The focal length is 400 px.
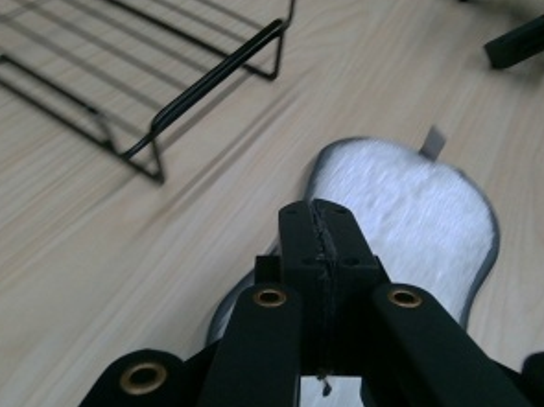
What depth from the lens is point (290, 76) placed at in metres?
0.267

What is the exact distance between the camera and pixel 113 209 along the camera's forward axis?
7.66 inches

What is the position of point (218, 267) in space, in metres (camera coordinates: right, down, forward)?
(-0.024, 0.029, 0.182)

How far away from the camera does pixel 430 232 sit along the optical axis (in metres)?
0.200

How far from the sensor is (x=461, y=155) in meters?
0.239

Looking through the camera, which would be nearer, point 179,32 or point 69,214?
point 69,214

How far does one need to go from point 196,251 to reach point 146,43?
163 millimetres

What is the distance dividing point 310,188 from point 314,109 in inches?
2.55

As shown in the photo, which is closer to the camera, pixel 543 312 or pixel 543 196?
pixel 543 312

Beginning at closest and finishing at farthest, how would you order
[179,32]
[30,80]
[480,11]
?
[30,80], [179,32], [480,11]

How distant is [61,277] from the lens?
17.3 centimetres

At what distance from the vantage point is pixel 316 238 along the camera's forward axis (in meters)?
0.091

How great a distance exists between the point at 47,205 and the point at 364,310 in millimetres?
172

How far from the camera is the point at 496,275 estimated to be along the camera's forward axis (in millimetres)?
194

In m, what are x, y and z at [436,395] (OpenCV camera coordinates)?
(0.021, 0.024, 0.050)

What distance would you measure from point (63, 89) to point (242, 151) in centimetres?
11.5

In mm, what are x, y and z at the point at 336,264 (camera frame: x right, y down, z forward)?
(13, 12, 80)

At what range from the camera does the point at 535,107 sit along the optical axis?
0.274 m

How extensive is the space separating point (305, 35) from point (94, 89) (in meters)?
0.152

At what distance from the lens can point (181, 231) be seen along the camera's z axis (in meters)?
0.191

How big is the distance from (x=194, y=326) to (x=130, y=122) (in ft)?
0.410

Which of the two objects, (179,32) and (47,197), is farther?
(179,32)

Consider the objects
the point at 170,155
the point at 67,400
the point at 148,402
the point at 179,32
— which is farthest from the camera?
the point at 179,32
